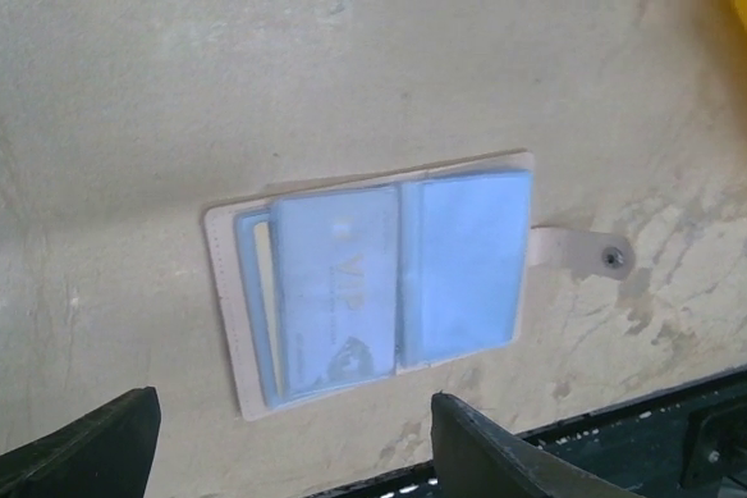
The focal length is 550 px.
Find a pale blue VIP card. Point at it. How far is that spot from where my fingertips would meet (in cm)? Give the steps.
Where the fingertips would meet: pixel (292, 402), depth ≈ 14.8 cm
Pale blue VIP card: pixel (334, 227), depth ≈ 23.7 cm
Ahead = object depth - fingertip depth = 23.7 - 14.8 = 8.9 cm
Right of the fingertips ≈ 1.3 cm
Down from the fingertips ≈ -6.1 cm
Straight-line distance = √(ahead² + right² + down²) = √(8.9² + 1.3² + (-6.1)²) = 10.9 cm
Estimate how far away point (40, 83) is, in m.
0.187
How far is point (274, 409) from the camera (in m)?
0.266
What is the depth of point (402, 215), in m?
0.249
